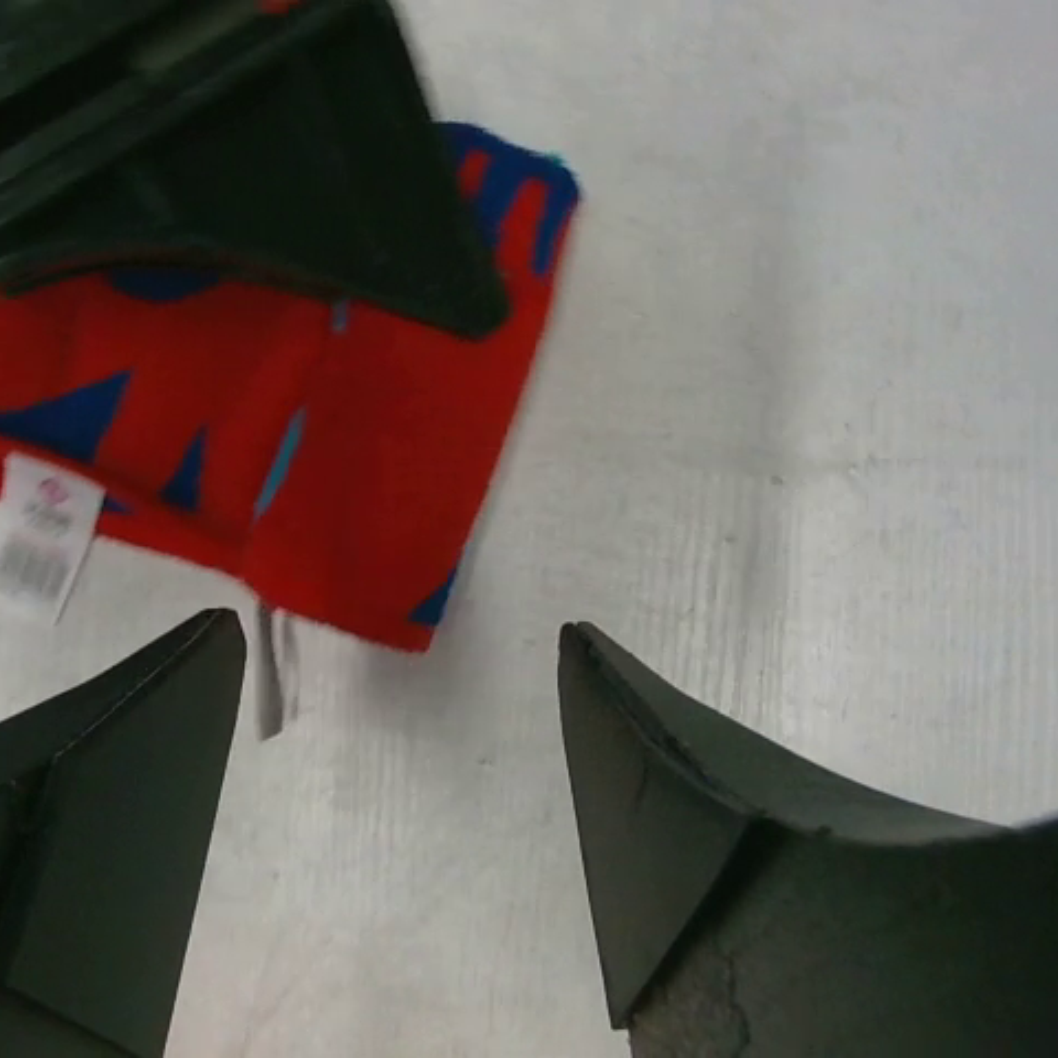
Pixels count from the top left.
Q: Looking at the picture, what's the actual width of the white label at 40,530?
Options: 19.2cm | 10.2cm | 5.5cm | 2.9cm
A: 2.9cm
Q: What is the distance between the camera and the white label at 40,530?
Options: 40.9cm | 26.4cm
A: 26.4cm
